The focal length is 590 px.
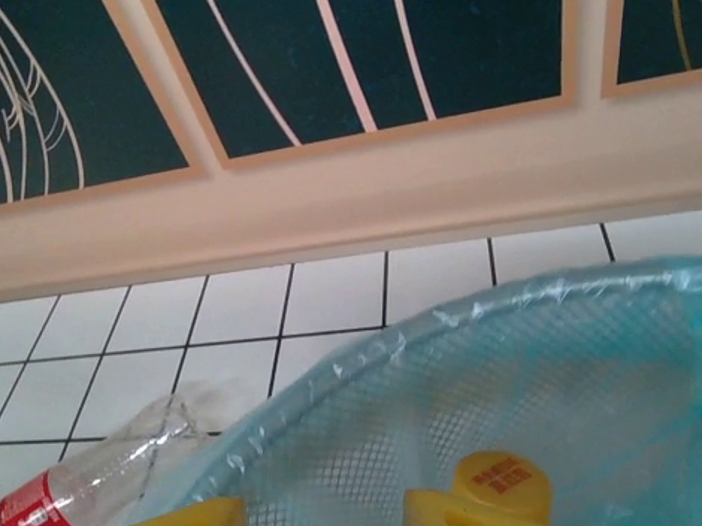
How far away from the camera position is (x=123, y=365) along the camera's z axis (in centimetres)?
57.8

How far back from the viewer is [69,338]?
62.8 centimetres

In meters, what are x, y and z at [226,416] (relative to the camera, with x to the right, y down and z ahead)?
(-0.110, 0.135, 0.505)

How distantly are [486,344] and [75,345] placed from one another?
568 mm

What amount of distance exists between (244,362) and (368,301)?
0.427 ft

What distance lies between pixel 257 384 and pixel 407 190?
0.241 m

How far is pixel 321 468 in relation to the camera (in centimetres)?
16.1

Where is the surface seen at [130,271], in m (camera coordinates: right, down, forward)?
(-0.261, 0.010, 0.685)

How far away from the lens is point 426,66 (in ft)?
1.670

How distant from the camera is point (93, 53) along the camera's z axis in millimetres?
515

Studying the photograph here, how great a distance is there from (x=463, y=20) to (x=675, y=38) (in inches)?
6.40

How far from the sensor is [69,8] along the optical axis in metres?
0.487

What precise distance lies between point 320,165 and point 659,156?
0.309 metres

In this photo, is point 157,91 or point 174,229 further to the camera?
point 174,229

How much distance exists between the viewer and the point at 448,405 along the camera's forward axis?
0.169m

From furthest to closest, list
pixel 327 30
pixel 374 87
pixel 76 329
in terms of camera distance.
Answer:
1. pixel 76 329
2. pixel 374 87
3. pixel 327 30

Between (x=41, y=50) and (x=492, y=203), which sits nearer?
(x=41, y=50)

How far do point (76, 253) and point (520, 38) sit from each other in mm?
534

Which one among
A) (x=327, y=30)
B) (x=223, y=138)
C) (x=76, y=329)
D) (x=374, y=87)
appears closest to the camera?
(x=327, y=30)

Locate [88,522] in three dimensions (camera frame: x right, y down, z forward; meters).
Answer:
(-0.206, 0.204, 0.436)

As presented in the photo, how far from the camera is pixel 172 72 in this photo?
0.523m

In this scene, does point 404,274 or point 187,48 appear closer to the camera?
point 187,48

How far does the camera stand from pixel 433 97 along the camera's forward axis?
20.79 inches
